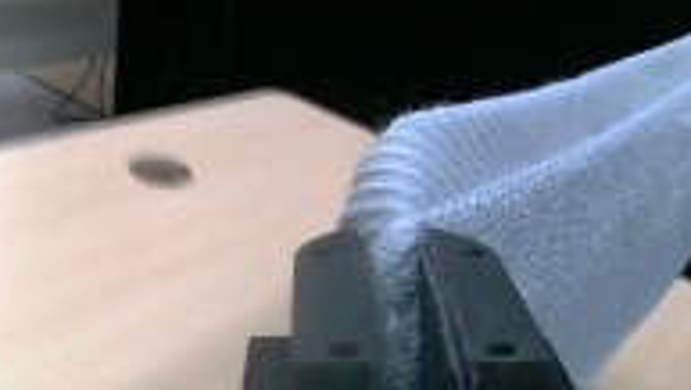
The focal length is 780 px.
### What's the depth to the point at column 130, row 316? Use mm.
432

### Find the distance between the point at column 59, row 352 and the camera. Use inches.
15.4

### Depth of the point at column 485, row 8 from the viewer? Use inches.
50.7

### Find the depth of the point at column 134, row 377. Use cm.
38.9

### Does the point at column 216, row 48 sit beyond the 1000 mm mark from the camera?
yep

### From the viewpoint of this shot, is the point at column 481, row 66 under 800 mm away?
nope

